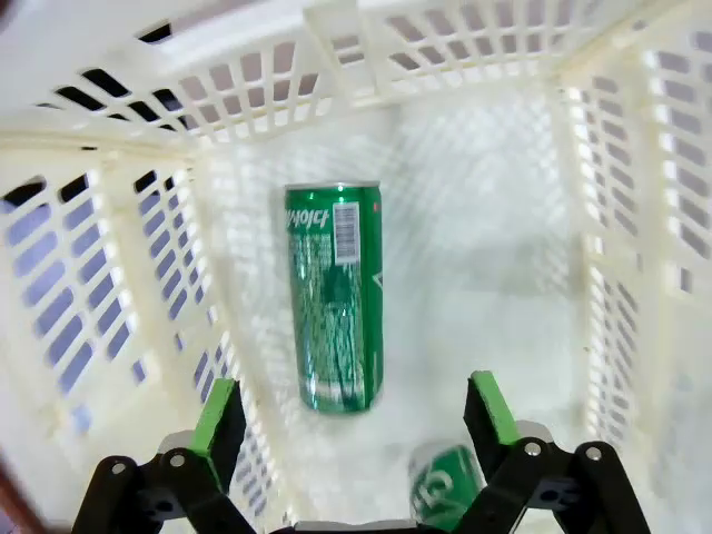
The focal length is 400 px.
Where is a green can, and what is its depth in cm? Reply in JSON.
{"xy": [332, 217], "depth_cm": 18.9}
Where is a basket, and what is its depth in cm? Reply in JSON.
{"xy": [532, 132], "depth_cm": 21.3}
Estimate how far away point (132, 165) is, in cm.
17.4
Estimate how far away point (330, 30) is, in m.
0.105
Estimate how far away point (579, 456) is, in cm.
8.5
